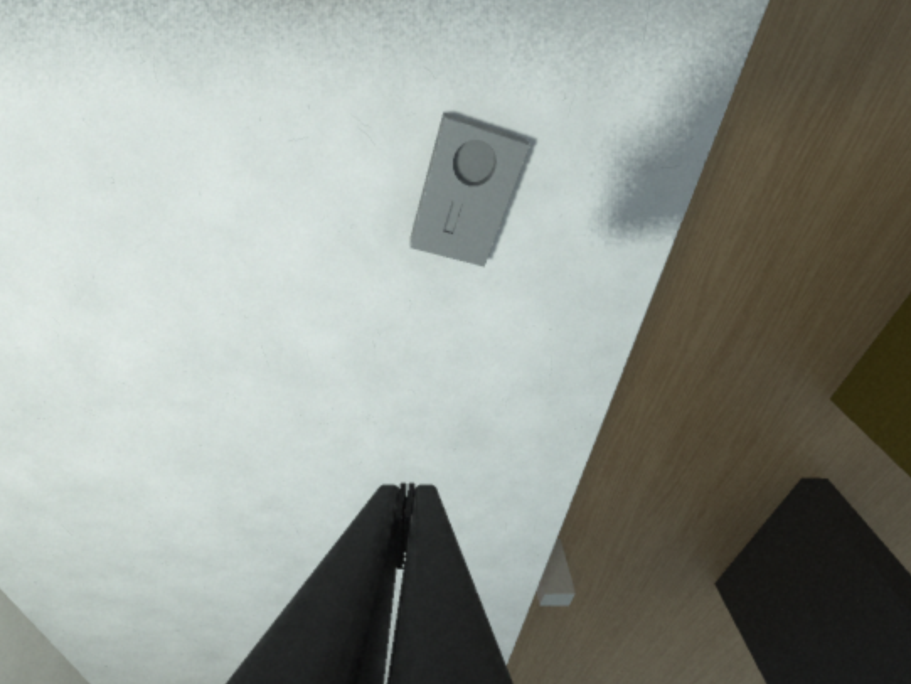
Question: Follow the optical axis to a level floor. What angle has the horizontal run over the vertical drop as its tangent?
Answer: ~35°

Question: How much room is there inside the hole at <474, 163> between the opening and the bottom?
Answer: ~0.3 inches

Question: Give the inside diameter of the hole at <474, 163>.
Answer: ~1.1 inches

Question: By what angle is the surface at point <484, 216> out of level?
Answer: ~0°

